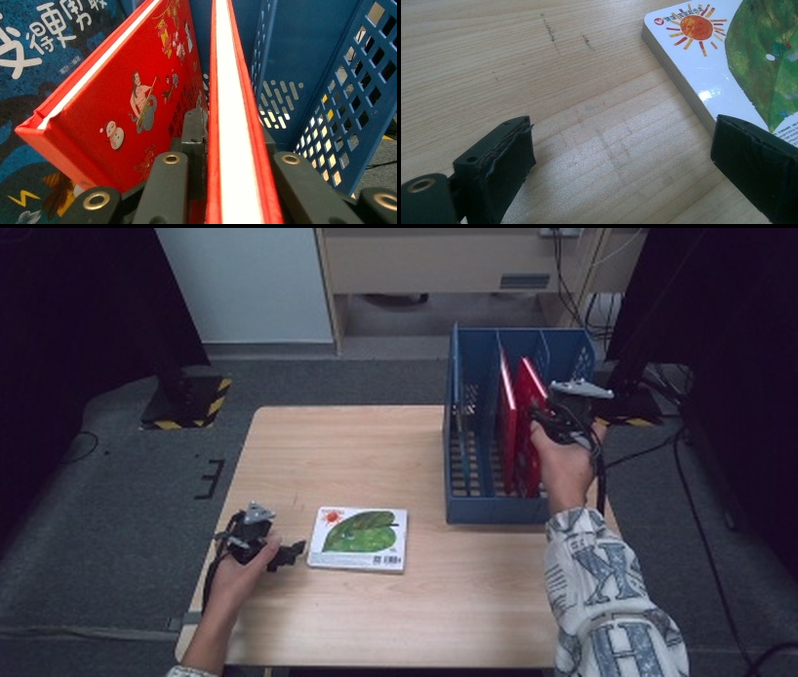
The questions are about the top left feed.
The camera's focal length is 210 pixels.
**Question:** If I'm looking through this camera, how far away is the point at column 309, row 28?
**Answer:** 7.9 in

**Question:** Find the depth of the point at column 334, row 195.
**Answer:** 2.1 in

**Question:** Please report the distance between the lens and the point at column 37, row 120.
**Answer:** 2.5 in

**Question:** Do you think the point at column 58, row 136 or the point at column 353, row 82 is closer to the camera?
**Answer:** The point at column 58, row 136

**Question:** Of the point at column 297, row 46 and the point at column 96, row 28, which one is farther from the camera?
**Answer:** The point at column 297, row 46

